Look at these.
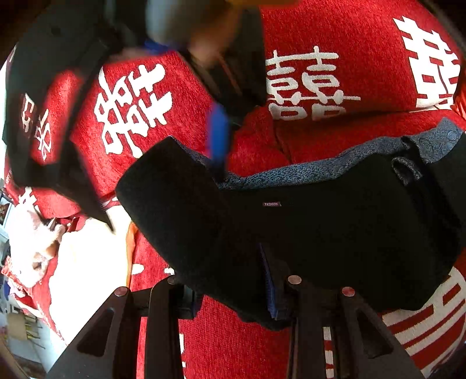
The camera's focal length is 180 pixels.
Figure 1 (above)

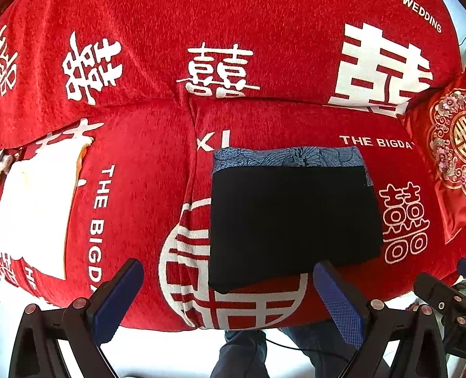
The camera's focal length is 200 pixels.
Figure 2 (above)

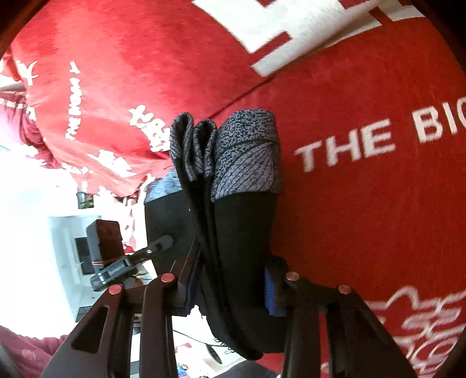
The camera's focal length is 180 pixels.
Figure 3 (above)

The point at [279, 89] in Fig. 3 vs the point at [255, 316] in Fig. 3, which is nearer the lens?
the point at [255, 316] in Fig. 3
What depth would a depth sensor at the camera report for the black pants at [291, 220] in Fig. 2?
roughly 27.7 cm
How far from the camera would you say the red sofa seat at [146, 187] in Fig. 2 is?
roughly 37.9 cm
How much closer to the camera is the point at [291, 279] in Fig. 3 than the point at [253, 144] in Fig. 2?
33.8 cm
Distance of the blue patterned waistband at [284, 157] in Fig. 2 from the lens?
roughly 30.2 cm
